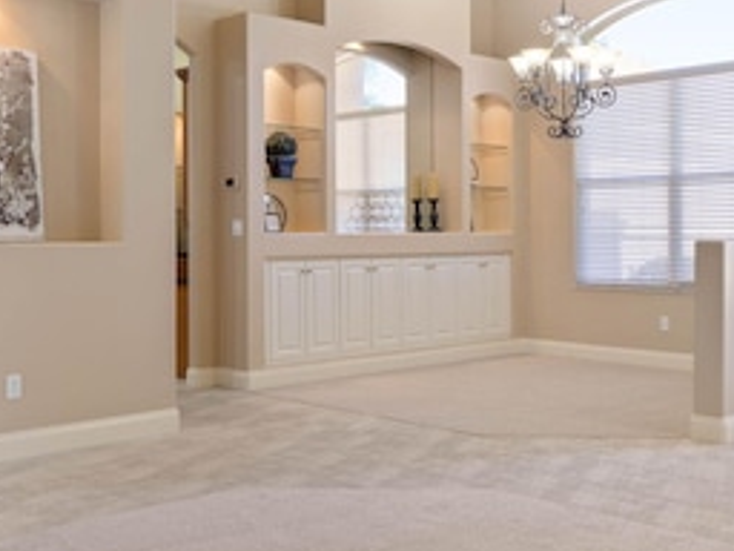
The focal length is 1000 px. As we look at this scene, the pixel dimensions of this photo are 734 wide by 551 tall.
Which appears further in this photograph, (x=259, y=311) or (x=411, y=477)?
(x=259, y=311)

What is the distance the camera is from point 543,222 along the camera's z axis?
9.50 m

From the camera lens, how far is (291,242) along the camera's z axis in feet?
25.2

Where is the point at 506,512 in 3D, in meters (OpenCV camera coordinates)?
(0.57, 0.97, 4.17)

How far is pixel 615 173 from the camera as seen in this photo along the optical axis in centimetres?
899

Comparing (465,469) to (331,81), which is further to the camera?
(331,81)

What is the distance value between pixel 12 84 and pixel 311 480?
2627 millimetres

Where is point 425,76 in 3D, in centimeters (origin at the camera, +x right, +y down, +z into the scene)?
(54, -185, 924)

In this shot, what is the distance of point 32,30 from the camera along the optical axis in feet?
17.8

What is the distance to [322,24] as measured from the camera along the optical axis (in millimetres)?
7955

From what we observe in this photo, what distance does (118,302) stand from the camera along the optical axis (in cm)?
553

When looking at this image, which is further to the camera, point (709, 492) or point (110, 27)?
point (110, 27)

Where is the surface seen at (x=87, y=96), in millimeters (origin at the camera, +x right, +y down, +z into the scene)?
(-1587, -1019, 5633)

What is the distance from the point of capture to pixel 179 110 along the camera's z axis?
803 centimetres

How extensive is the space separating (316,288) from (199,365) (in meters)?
1.08

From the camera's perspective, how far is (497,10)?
9666 millimetres

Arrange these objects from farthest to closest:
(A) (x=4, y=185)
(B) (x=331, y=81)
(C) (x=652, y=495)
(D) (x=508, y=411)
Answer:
(B) (x=331, y=81), (D) (x=508, y=411), (A) (x=4, y=185), (C) (x=652, y=495)

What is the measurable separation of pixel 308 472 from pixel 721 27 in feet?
18.2

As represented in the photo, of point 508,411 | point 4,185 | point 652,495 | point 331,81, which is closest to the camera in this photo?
point 652,495

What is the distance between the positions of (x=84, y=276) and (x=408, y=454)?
6.47ft

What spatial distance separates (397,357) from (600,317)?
1.97 metres

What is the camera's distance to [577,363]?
348 inches

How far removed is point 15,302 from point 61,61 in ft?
4.58
